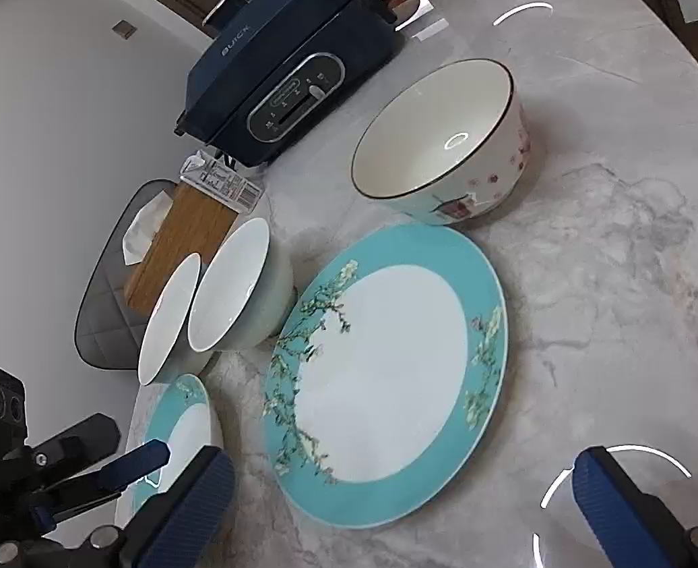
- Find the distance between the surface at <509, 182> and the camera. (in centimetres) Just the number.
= 21.0
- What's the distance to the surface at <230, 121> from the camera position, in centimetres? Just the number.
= 52.0
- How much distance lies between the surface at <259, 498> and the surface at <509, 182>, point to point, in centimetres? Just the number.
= 27.3
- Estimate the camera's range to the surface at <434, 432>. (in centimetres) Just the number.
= 18.9
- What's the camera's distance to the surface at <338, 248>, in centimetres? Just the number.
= 34.3
